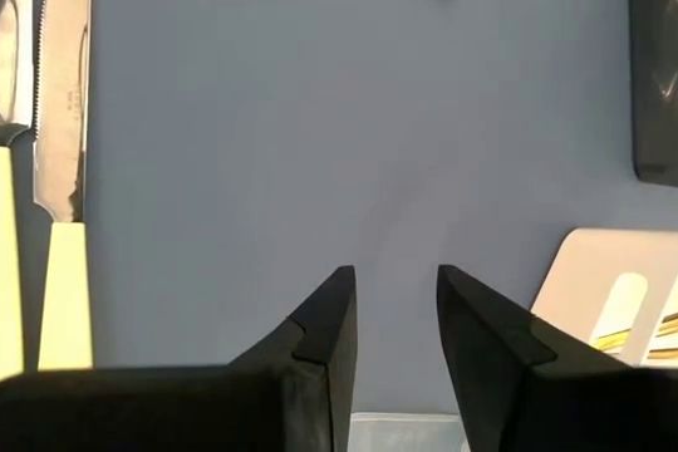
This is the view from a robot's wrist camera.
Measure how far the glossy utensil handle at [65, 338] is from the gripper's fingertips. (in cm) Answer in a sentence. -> I estimate 13.5 cm.
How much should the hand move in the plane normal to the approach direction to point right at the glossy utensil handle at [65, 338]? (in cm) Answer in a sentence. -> You'd move 12.3 cm to the left and 4.1 cm down.
